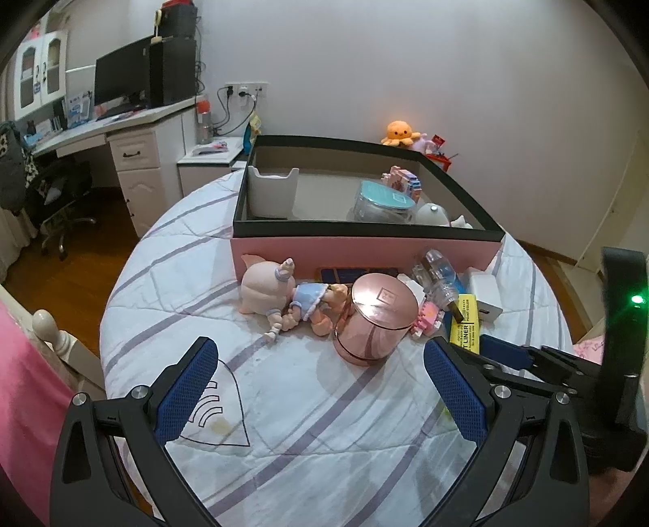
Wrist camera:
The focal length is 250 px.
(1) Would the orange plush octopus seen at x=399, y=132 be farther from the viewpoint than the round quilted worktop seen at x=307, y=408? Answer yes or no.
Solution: Yes
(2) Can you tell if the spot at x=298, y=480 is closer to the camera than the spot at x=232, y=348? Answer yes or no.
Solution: Yes
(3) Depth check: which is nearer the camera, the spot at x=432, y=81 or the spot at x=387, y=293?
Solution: I'd say the spot at x=387, y=293.
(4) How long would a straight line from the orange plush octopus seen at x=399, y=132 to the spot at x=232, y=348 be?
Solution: That's roughly 1.294 meters.
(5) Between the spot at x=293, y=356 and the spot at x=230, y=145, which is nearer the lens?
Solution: It's the spot at x=293, y=356.
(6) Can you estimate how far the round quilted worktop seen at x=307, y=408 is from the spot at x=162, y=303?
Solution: Approximately 0.139 meters.
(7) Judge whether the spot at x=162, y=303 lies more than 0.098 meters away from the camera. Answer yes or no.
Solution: Yes
